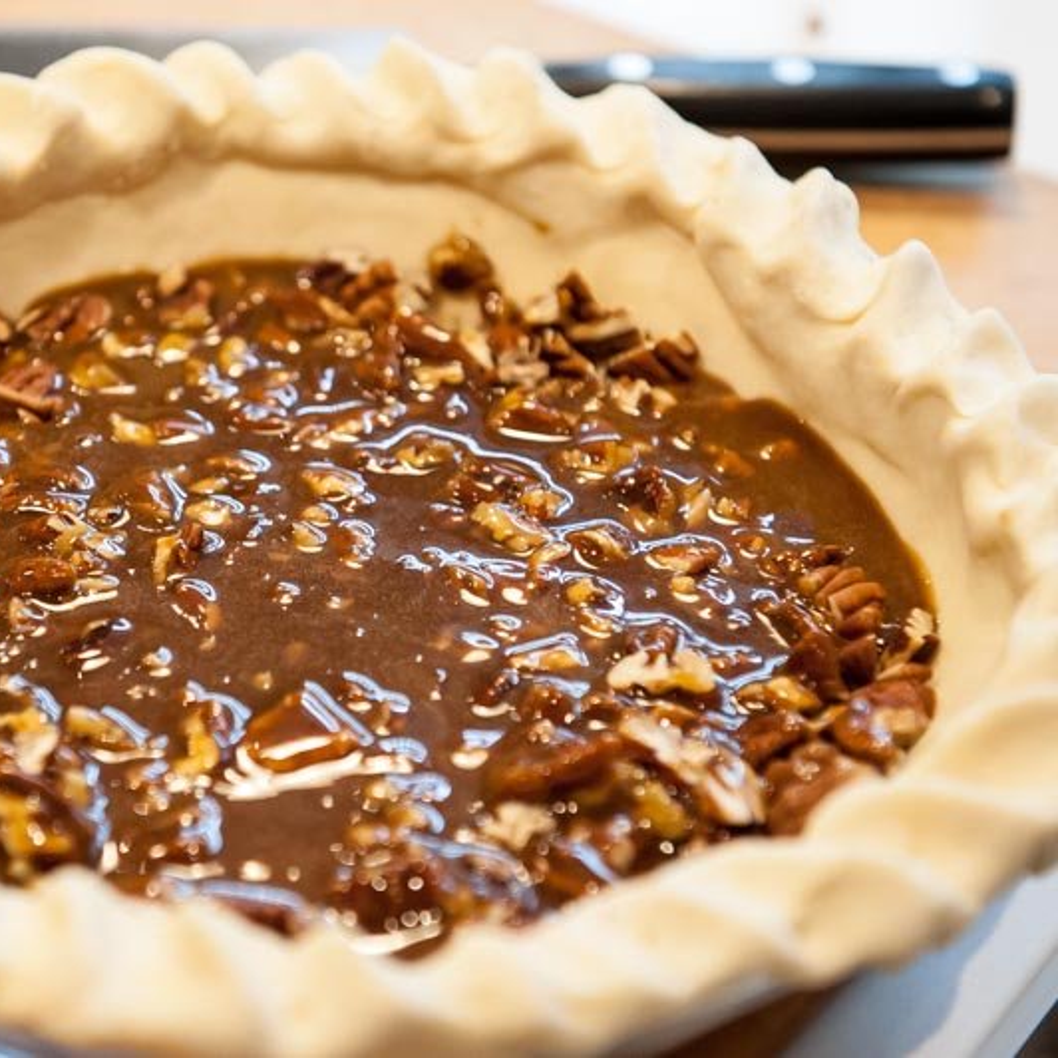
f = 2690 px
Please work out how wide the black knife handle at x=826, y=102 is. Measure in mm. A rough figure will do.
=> ~20mm.
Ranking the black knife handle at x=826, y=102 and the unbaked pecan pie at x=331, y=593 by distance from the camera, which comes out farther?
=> The black knife handle.
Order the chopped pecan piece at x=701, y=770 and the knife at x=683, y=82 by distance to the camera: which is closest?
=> The chopped pecan piece.
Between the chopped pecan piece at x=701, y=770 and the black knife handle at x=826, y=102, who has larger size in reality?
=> The black knife handle.
